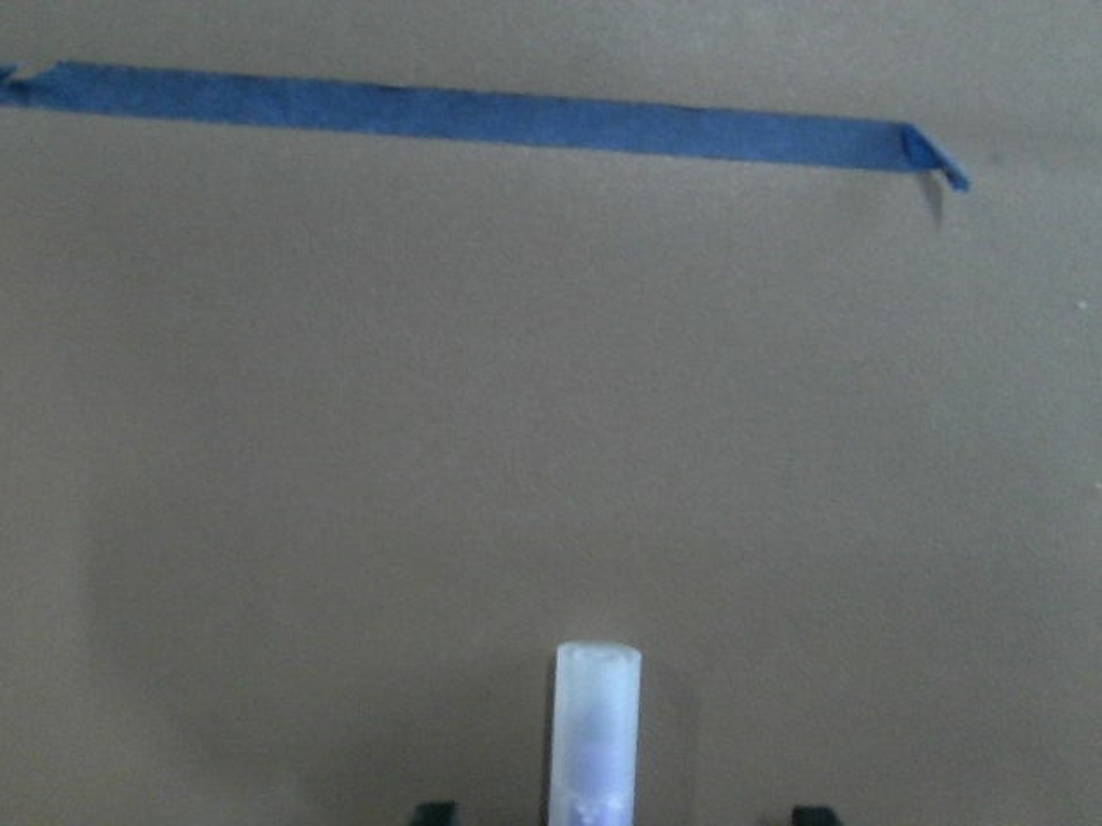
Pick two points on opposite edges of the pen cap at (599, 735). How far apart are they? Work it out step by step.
True size: about 1.7 cm
Opposite edges: (549, 732), (638, 738)
Size in the image = sqrt((638 - 549)^2 + (738 - 732)^2) = 89 px
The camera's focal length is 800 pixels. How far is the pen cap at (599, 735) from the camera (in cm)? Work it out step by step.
Depth = focal length * true size / size in the image = 800 * 1.7 / 89 = 15.3 cm
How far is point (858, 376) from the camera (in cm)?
15.8
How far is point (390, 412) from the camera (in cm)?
15.6
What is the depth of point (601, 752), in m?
0.146
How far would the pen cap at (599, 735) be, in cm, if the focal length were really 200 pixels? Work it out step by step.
Depth = focal length * true size / size in the image = 200 * 1.7 / 89 = 3.8 cm
